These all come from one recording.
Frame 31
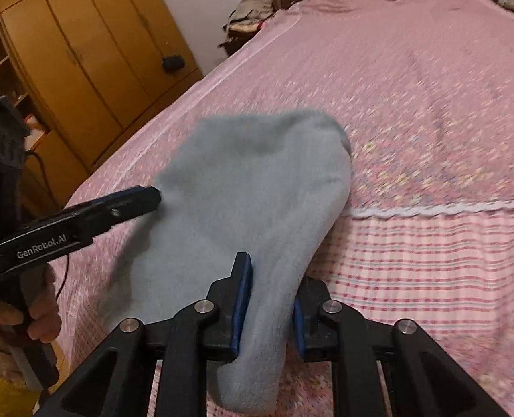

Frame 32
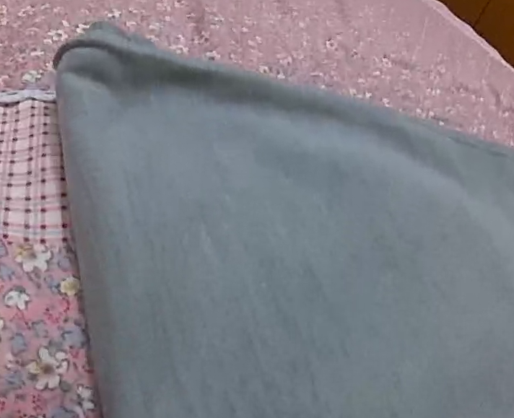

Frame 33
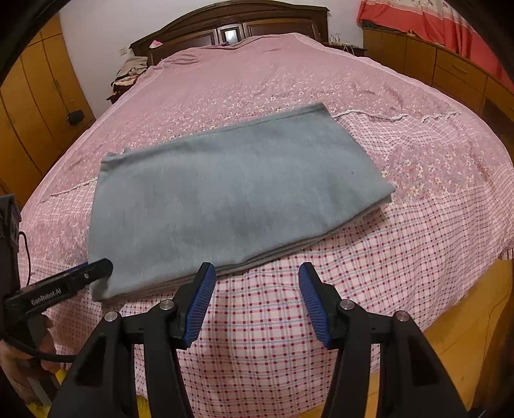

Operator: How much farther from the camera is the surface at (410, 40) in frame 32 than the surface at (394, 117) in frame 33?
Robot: 8.3 inches.
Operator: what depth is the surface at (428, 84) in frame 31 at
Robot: Approximately 8.5 inches.
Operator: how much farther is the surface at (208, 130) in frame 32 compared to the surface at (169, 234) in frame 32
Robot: Approximately 1.5 inches.
